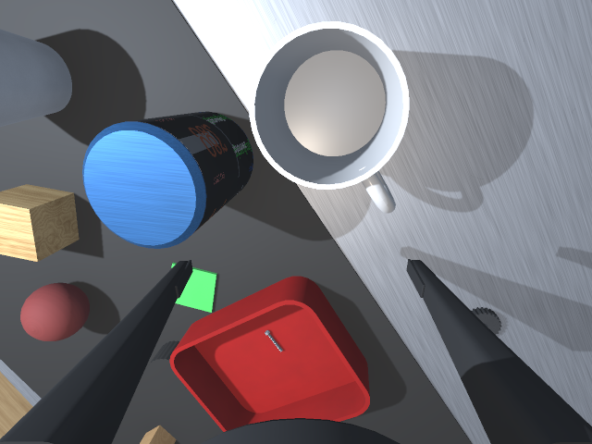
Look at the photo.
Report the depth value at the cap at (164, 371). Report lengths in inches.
That's 13.8 in.
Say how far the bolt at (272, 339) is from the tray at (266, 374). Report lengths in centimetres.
roughly 5.0 cm
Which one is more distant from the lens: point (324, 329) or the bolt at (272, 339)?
The bolt at (272, 339), it's more distant.
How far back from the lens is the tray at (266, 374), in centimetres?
36.4 cm from the camera.
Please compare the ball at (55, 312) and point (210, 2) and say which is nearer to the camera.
Point (210, 2) is nearer.
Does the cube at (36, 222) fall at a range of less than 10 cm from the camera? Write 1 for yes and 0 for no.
0
